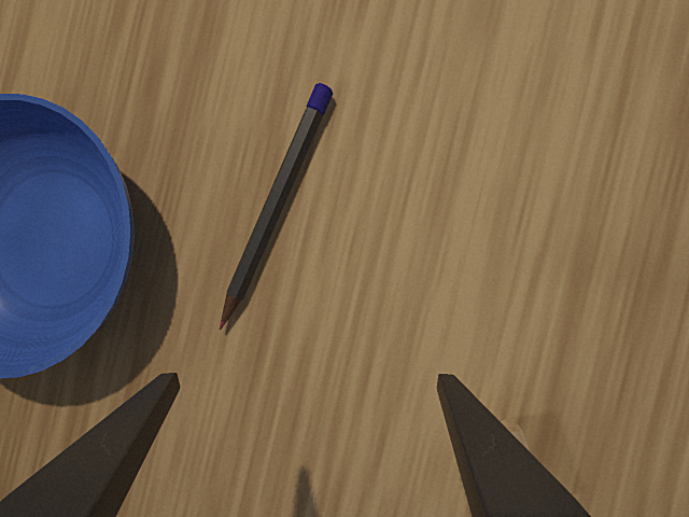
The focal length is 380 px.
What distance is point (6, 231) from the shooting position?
205 mm

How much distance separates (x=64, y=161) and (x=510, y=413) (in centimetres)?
25.6

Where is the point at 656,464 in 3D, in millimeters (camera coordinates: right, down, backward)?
(137, 91, -166)

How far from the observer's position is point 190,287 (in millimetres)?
195

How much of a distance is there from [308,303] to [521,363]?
104 mm

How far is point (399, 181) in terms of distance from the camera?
18.3cm

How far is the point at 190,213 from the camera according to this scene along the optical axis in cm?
19.6

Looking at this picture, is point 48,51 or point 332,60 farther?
point 48,51

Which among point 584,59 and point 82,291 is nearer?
point 584,59

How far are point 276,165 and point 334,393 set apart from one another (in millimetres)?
117

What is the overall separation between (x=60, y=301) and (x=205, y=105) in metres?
0.129

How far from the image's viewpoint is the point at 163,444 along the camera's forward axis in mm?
195

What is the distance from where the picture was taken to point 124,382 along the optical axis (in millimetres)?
199

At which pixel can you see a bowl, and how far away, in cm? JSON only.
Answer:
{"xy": [56, 234], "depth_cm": 20.1}

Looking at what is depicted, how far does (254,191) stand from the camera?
0.192 meters

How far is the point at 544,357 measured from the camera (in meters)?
0.173

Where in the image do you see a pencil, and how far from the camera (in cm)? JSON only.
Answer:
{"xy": [277, 198], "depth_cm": 18.1}

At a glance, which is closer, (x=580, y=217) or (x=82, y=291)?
(x=580, y=217)

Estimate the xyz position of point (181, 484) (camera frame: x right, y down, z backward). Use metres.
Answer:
(-0.084, 0.116, -0.194)
